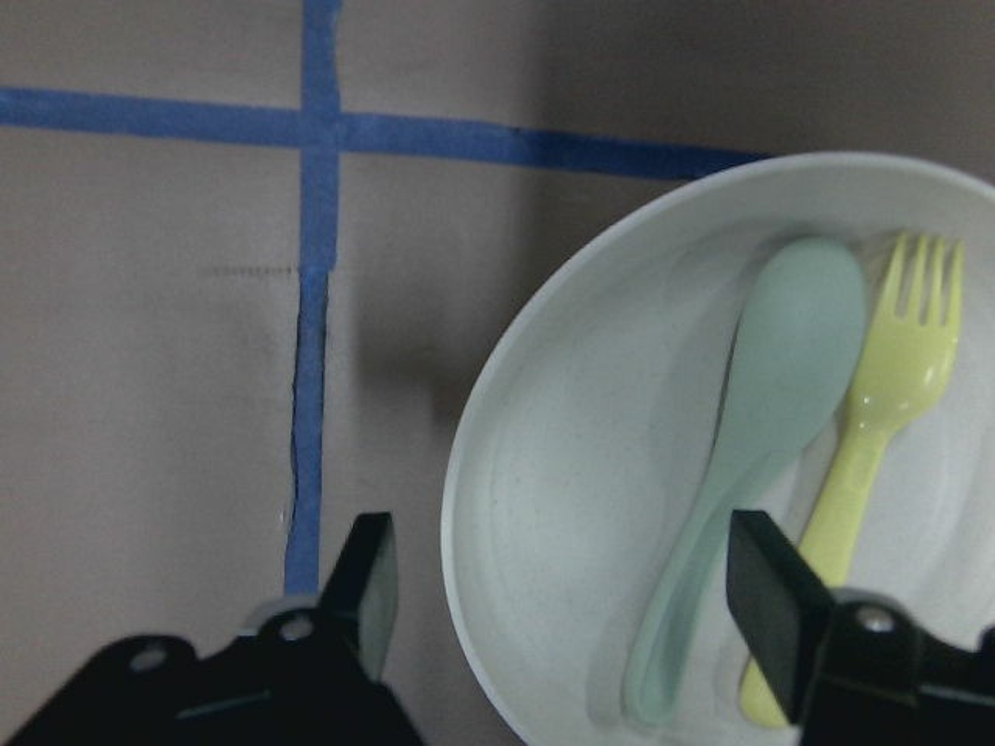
With the picture turned half a revolution, where would the gripper lie relative to the grey-green spoon located at (x=799, y=334), right or left? -> right
If the fork located at (x=910, y=345) were pushed a little toward the right edge of the frame, would it get farther from the centre? -> yes
